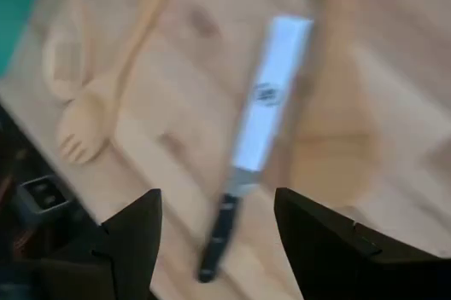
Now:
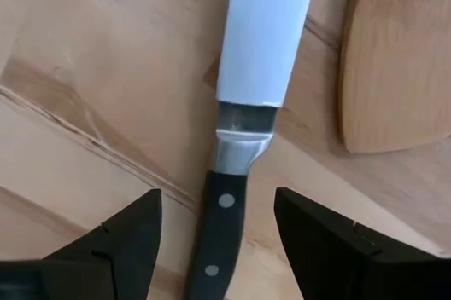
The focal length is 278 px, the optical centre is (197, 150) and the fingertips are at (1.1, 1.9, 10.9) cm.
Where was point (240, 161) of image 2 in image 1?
[237, 191]
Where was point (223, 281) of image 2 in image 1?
[221, 246]
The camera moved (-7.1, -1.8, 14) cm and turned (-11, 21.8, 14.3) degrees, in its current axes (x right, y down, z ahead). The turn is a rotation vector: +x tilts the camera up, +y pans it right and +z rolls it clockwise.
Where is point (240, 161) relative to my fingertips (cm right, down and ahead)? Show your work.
Same point in image 1: (237, 191)
Lens distortion: small
With the camera's turn undone = (237, 191) rotated by (11, -21.8, -14.3) degrees = (133, 140)
Parallax in x = 133 - 240 = -107 px
Pixels from centre = 133 - 197 = -64 px
Depth = (focal length × move right - pixels from centre × move ahead) / parallax = (278 × (-7.1) - (-64) × 14) / (-107) = (-1973.8 - (-896)) / (-107) = -1077.8 / (-107) = 10.1 cm
Right of the camera = (x - centre x) × depth / focal length = (240 - 197) × 10.1 / 278 = 1.6 cm
Down from the camera = (y - centre y) × depth / focal length = (161 - 150) × 10.1 / 278 = 0.4 cm
From the fingertips = (right, down, depth) - fingertips = (1.6, 0.4, 10.1) - (1.1, 1.9, 10.9) = (0.5, -1.5, -0.8) cm
Is that point where the fingertips would close? maybe
